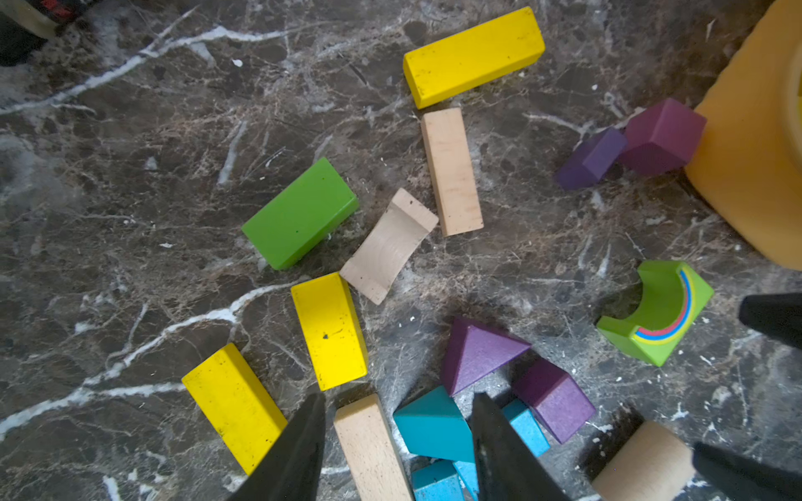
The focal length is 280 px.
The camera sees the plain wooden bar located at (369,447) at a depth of 17.3 cm.
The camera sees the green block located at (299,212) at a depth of 15.8 cm.
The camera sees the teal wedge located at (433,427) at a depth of 16.4 cm.
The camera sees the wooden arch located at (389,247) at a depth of 18.0 cm.
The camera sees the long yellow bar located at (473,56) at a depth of 18.1 cm.
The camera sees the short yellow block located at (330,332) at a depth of 15.9 cm.
